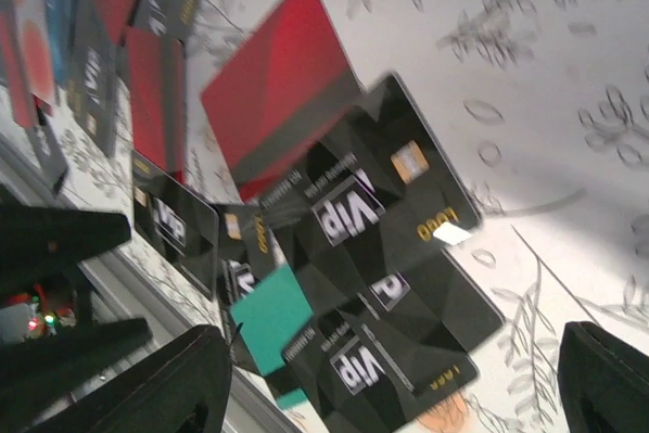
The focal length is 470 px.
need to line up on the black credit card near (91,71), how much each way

7.1 in to the left, 0.6 in up

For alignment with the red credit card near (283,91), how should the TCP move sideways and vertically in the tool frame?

1.7 in to the left, 1.1 in up

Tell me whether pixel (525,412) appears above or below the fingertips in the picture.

below

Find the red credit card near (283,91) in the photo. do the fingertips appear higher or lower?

lower

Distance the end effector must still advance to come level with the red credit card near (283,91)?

about 3.9 in

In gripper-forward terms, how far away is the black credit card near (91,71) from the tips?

about 7.7 in

